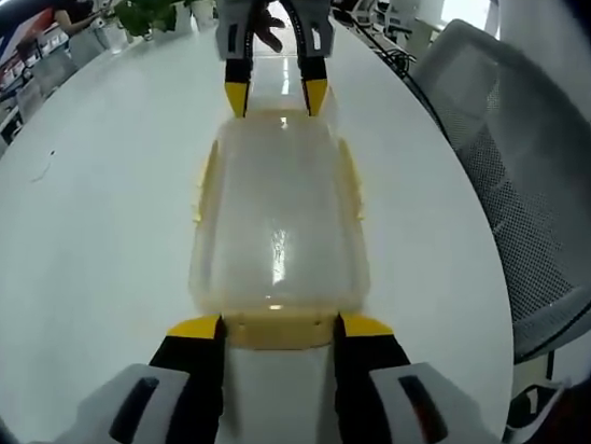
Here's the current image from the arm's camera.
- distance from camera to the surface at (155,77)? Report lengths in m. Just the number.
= 0.308
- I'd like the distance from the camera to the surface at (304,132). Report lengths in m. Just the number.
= 0.191
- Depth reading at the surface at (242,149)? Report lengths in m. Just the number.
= 0.178
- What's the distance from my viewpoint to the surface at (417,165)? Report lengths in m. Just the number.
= 0.195
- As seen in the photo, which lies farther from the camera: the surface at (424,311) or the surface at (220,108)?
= surface at (220,108)
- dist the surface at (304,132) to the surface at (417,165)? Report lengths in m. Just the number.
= 0.114
